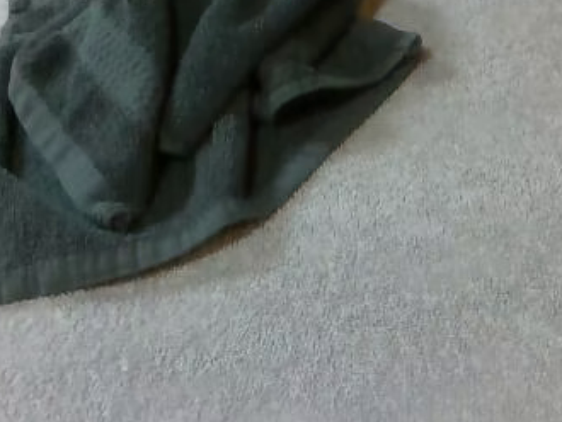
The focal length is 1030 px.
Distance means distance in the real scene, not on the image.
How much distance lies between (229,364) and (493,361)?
105mm

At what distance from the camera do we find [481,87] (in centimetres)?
50.6

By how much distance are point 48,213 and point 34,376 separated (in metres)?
0.080

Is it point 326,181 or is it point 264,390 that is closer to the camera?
point 264,390

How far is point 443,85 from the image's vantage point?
51.4 cm

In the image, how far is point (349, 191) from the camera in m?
0.474

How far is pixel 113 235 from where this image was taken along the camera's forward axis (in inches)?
18.65

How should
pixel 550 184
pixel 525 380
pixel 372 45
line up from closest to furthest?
1. pixel 525 380
2. pixel 550 184
3. pixel 372 45

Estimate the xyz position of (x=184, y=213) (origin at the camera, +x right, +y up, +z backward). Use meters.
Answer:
(-0.043, -0.001, -0.477)

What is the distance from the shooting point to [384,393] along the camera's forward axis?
1.272 feet

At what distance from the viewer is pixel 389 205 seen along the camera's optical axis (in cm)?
46.1

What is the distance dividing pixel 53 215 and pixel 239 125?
93 mm

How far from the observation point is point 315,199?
0.474 meters

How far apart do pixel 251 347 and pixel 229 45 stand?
165 mm

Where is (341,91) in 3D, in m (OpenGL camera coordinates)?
(0.029, 0.058, -0.508)

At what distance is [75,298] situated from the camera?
0.463 m

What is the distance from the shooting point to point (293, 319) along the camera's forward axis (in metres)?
0.426

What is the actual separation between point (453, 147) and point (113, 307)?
170 mm

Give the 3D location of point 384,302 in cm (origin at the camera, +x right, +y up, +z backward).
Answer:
(4.2, -3.7, -42.1)

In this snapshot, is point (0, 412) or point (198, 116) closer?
point (0, 412)

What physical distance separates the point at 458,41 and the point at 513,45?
0.029 metres

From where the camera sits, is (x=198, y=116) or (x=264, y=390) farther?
(x=198, y=116)

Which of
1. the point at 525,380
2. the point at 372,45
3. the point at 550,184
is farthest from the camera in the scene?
the point at 372,45
